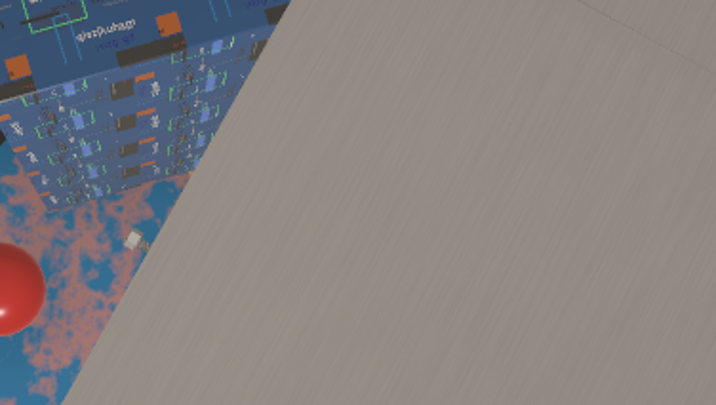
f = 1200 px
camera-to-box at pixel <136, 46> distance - 53.7cm
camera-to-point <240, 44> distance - 56.4cm
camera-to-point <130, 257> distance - 82.9cm
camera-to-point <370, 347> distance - 21.2cm
